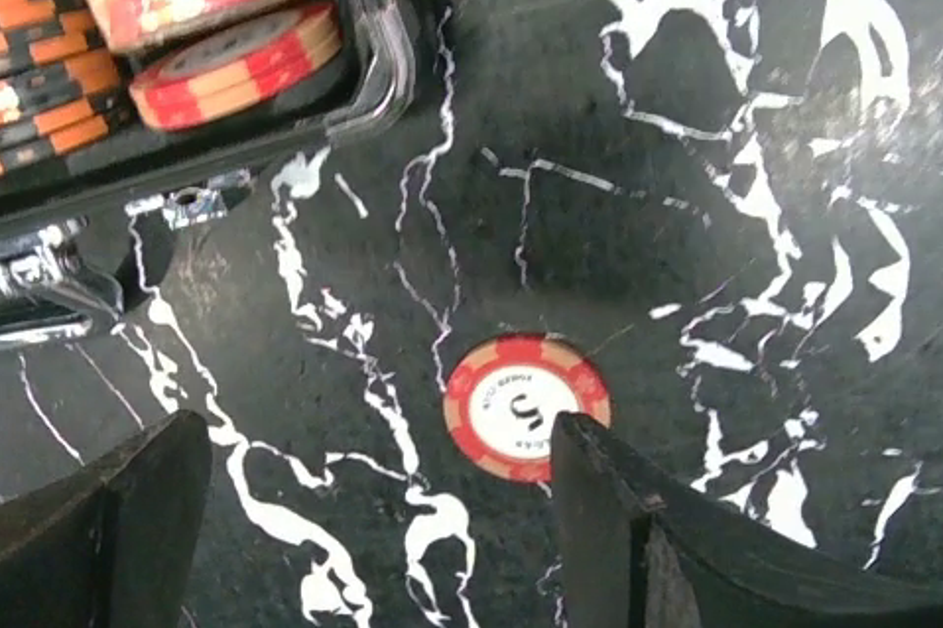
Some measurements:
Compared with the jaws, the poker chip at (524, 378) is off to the right.
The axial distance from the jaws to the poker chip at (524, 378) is 4 cm.
